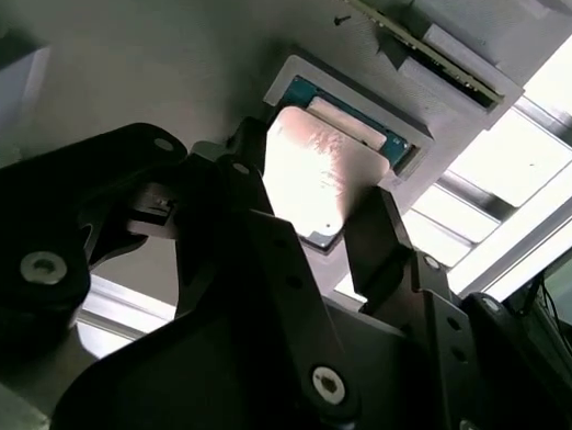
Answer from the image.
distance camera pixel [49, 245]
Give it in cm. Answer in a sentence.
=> The camera sees pixel [49, 245] at a depth of 7.1 cm.
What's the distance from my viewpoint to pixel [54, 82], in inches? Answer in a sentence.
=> Pixel [54, 82] sits 5.7 in from the camera.
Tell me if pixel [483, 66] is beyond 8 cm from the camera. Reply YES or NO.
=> YES
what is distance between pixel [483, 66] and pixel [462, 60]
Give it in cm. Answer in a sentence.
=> The segment joining pixel [483, 66] and pixel [462, 60] has a length of 0.6 cm.
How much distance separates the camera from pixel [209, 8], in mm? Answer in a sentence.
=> In camera coordinates, pixel [209, 8] has a depth of 131 mm.
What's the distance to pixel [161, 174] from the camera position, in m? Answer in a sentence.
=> In camera coordinates, pixel [161, 174] has a depth of 0.105 m.
